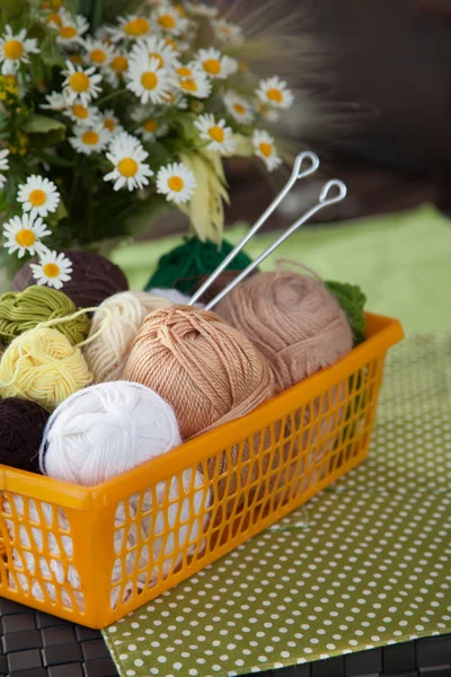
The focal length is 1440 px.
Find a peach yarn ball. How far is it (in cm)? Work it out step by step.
Location: (200, 368)
Endpoints: (140, 333), (261, 403)
Apparent span = √((261 − 140)² + (403 − 333)²) = 140 px
Actual span ≈ 9.7 cm
Distance = focal length × actual span / apparent span = 1440 × 9.7 / 140 = 99.8 cm
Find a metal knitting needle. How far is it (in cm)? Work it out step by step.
Location: (264, 216)
Endpoints: (189, 305), (315, 154)
Apparent span = √((315 − 189)² + (305 − 154)²) = 197 px
Actual span ≈ 15.3 cm
Distance = focal length × actual span / apparent span = 1440 × 15.3 / 197 = 111.8 cm
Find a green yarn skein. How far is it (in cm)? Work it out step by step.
Location: (193, 264)
Endpoints: (149, 280), (246, 254)
Apparent span = √((246 − 149)² + (280 − 254)²) = 100 px
Actual span ≈ 8.6 cm
Distance = focal length × actual span / apparent span = 1440 × 8.6 / 100 = 123.8 cm
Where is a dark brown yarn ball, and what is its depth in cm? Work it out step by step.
Location: (83, 279)
Endpoints: (15, 277), (126, 280)
Apparent span = √((126 − 15)² + (280 − 277)²) = 111 px
Actual span ≈ 8.5 cm
Distance = focal length × actual span / apparent span = 1440 × 8.5 / 111 = 110.3 cm
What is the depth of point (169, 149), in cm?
121.2
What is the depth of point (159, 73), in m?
1.157
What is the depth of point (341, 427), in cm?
114.2
